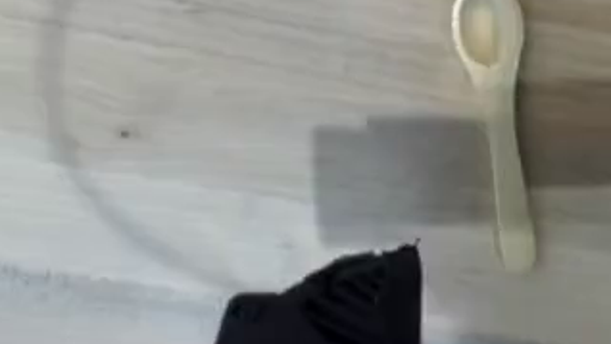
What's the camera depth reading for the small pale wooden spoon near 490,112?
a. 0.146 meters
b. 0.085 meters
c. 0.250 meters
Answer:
c. 0.250 meters
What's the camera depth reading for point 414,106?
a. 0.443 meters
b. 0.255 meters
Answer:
b. 0.255 meters
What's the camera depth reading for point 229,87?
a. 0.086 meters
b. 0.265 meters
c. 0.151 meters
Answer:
b. 0.265 meters
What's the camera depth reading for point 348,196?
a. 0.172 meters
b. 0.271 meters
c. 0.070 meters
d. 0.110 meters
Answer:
b. 0.271 meters
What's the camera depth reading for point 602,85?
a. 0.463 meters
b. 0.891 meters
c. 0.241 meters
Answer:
c. 0.241 meters
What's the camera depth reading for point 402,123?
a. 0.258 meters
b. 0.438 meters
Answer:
a. 0.258 meters
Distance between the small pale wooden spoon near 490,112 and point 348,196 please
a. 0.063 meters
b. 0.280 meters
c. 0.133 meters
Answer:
a. 0.063 meters
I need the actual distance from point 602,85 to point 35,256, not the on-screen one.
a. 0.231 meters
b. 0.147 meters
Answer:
a. 0.231 meters
